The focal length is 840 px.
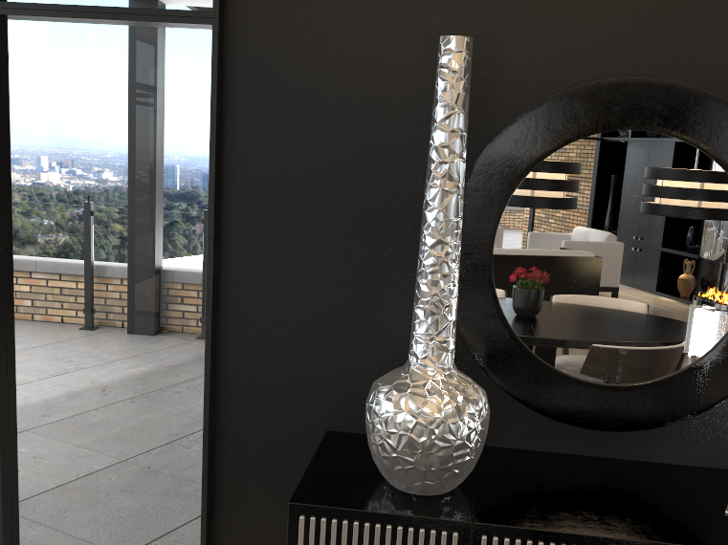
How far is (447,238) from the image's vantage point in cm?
221

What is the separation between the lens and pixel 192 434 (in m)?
2.81

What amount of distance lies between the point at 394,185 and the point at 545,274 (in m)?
0.54

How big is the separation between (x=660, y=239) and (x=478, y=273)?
0.55m

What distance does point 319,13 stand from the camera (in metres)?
2.58

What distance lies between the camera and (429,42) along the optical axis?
101 inches

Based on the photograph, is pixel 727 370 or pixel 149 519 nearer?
pixel 727 370

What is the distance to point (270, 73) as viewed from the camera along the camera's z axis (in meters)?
2.62

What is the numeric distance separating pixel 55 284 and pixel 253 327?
2.23 ft

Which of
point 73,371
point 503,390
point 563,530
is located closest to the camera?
point 563,530

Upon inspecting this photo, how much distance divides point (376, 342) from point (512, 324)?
43 cm

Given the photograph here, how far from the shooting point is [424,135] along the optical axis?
102 inches

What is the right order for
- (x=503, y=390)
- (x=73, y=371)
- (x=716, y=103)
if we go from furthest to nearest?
1. (x=73, y=371)
2. (x=503, y=390)
3. (x=716, y=103)

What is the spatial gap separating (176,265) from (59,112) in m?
0.60

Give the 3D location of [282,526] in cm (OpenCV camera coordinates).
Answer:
(-28, 86, 282)

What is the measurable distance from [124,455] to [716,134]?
7.00ft

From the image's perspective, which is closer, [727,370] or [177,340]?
[727,370]

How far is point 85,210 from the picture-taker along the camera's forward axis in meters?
2.75

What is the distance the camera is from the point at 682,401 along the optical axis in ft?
8.45

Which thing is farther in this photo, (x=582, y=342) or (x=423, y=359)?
(x=582, y=342)

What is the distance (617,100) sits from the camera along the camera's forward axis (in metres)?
2.48

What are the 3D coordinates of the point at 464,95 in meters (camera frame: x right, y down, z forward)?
(0.26, -0.45, 2.17)

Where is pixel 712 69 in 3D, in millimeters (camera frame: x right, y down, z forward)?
(1003, -584, 2465)
